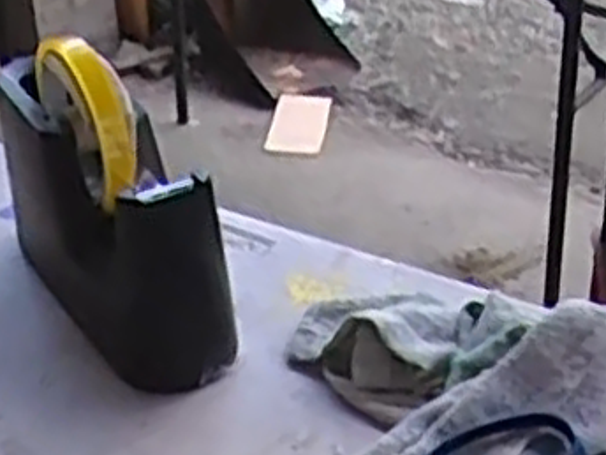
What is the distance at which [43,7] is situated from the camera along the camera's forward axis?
2778 mm

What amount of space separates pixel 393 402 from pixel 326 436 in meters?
0.036

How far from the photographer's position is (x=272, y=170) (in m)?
2.602

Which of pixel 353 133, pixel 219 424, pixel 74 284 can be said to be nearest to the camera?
pixel 219 424

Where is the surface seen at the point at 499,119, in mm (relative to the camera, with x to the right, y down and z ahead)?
(473, -263, 2776)

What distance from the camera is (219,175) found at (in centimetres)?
263.4

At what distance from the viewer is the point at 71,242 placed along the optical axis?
0.595 metres

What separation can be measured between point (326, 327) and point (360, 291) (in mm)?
40

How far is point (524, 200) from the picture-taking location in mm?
2596

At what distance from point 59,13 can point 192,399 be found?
7.741 ft

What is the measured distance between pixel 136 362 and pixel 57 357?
62 millimetres

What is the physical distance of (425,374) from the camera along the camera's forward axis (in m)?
0.540

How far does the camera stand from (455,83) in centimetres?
288.2

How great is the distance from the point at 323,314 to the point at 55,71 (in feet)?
0.581

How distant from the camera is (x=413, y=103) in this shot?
2.817 meters

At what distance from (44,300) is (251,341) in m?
0.125

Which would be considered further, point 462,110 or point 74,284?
point 462,110

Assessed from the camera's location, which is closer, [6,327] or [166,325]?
[166,325]

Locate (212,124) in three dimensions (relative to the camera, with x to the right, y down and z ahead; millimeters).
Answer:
(-197, -229, 2662)

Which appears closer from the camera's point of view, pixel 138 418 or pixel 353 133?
pixel 138 418

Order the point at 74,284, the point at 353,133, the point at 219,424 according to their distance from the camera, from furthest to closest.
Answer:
the point at 353,133, the point at 74,284, the point at 219,424

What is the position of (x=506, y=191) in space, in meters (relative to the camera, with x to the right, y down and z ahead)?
(0.460, -0.083, 2.601)

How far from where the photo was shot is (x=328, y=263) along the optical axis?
657 millimetres
